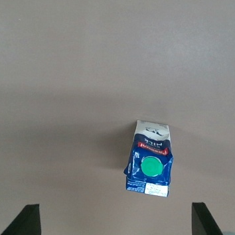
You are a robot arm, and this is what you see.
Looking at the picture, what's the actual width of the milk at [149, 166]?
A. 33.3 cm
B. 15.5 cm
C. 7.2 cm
C
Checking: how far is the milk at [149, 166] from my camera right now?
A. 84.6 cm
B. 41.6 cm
B
